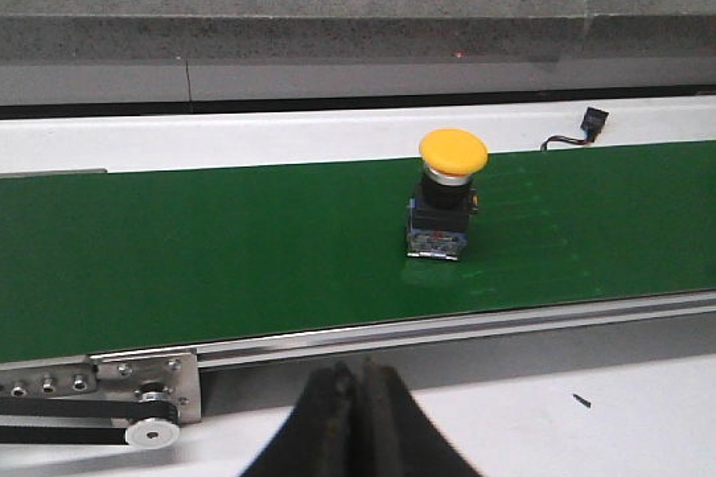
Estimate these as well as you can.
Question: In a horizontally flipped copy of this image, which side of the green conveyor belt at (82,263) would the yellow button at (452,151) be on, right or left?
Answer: left

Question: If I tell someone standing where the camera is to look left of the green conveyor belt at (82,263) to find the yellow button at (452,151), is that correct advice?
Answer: no

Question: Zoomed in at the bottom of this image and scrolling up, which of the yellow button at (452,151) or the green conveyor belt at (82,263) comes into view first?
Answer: the green conveyor belt

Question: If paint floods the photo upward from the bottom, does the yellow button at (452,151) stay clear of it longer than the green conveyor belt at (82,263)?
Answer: yes

